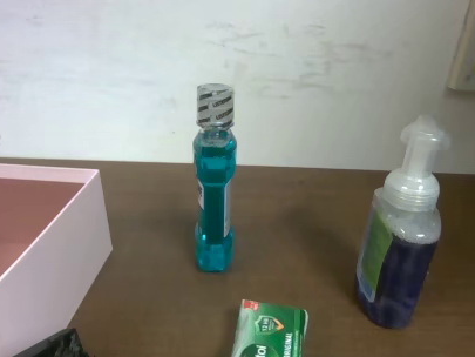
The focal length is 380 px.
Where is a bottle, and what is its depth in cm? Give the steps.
Location: (404, 228)
Edges: (371, 213), (440, 230)
Span in pixels = sqrt((440 - 371)^2 + (230 - 213)^2) = 71 px
Real span ≈ 5.6 cm
Distance from the camera = focal length * real span / span in pixels = 380 * 5.6 / 71 = 30.0 cm
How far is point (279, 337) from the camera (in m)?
0.276
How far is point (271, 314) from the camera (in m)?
0.296
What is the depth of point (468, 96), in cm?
59.2
